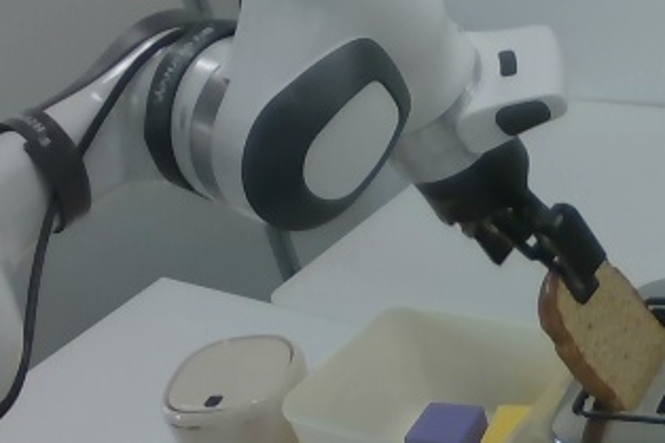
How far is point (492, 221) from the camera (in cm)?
86.8
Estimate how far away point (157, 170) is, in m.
0.752
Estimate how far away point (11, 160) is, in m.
0.684
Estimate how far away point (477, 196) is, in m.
0.821
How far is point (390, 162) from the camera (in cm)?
79.7
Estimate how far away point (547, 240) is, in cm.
83.7
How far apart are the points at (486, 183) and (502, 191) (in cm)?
1.7
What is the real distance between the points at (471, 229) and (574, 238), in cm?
9.5
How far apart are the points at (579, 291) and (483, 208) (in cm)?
11.7
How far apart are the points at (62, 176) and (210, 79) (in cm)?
10.0
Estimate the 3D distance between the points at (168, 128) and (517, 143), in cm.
23.1
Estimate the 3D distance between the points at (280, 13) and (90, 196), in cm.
15.8
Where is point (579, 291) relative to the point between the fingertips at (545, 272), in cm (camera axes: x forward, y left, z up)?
-3.9, -2.2, -1.6
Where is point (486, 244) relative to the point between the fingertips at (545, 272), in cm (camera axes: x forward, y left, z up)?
0.3, 4.4, 2.1
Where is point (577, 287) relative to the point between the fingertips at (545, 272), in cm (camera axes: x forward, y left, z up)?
-4.4, -2.0, -1.3
